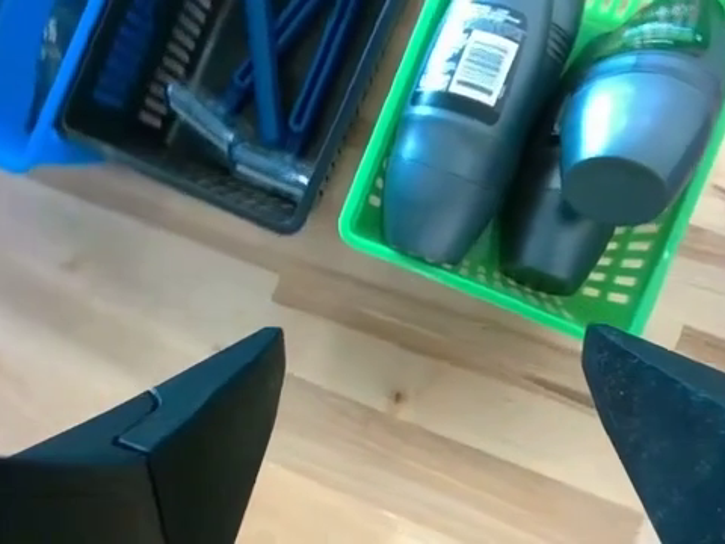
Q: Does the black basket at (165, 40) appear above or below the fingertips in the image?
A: above
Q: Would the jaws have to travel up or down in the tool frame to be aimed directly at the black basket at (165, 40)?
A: up
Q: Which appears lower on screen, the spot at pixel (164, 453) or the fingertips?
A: the spot at pixel (164, 453)
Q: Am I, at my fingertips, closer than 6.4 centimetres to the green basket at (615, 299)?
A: no
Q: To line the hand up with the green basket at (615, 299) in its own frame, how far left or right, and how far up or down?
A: 7.2 centimetres right, 2.0 centimetres down
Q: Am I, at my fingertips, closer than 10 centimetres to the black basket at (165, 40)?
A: no
